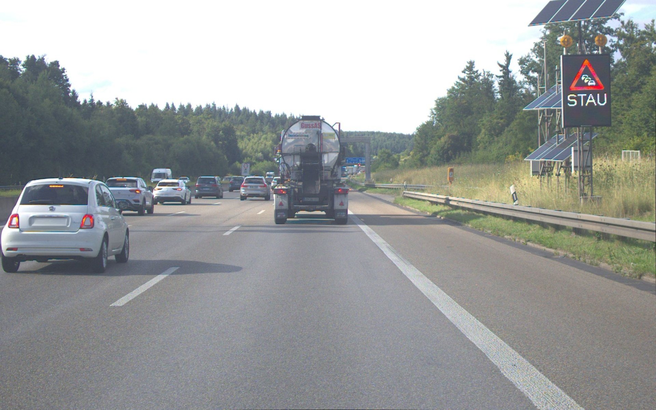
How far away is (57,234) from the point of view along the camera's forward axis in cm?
1729

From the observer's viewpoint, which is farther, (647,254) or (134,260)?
(134,260)

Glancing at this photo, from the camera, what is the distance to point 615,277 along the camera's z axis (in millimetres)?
18406

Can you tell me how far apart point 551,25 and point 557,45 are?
18.8 feet

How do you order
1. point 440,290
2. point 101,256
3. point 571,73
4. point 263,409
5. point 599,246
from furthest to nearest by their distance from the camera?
point 571,73, point 599,246, point 101,256, point 440,290, point 263,409

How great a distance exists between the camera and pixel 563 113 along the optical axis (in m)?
39.4

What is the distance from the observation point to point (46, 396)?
814 centimetres

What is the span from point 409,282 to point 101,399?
31.4ft

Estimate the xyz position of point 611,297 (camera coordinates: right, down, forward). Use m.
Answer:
(3.63, 1.22, 14.89)

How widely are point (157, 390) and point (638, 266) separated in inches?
479

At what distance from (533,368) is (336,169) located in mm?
29055

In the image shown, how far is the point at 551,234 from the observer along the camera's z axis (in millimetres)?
27768

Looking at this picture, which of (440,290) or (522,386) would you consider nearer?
(522,386)

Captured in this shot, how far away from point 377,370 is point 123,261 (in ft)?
37.0

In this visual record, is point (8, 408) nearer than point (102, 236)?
Yes

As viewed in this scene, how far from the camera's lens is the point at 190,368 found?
369 inches

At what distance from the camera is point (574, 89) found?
33191mm

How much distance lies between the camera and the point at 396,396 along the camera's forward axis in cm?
823

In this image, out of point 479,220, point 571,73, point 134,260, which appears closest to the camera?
point 134,260

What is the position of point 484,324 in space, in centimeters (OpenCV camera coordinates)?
(166, 128, 1229)

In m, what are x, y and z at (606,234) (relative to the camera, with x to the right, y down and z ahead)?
(5.78, 0.69, 24.07)

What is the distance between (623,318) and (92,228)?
8204 millimetres

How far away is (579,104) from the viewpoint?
109ft
